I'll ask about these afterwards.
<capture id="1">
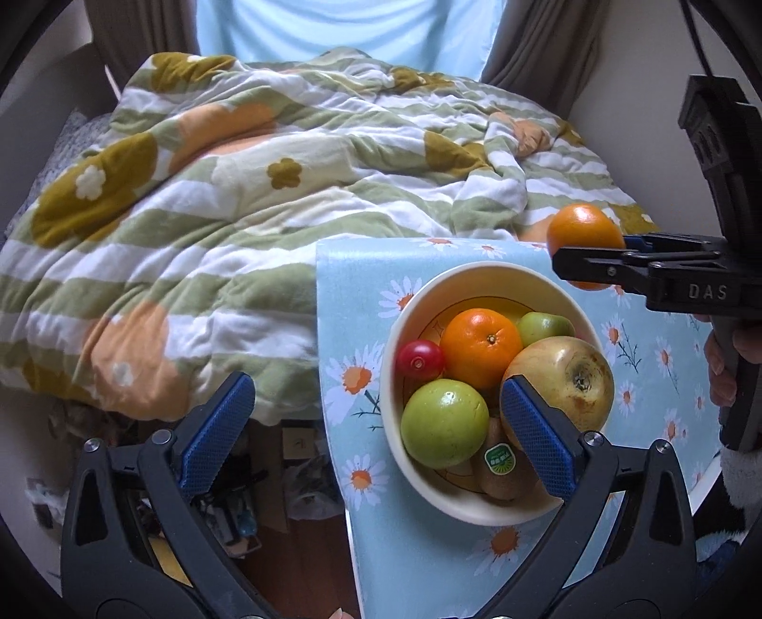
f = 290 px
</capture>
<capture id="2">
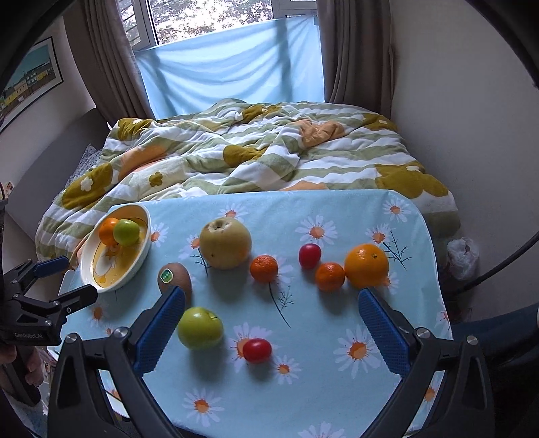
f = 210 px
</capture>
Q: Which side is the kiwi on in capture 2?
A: Left.
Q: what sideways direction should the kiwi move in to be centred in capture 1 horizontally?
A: Left.
